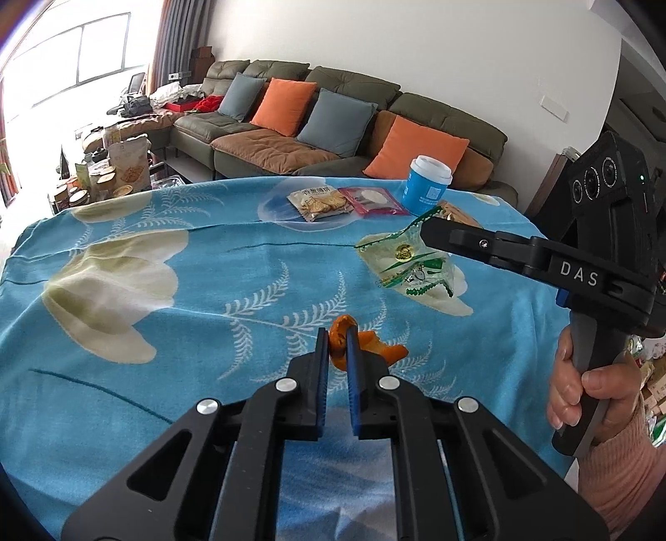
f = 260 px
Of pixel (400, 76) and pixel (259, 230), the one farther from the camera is pixel (400, 76).
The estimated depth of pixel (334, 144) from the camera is 129 cm.
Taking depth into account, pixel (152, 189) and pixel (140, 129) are 126 cm apart.
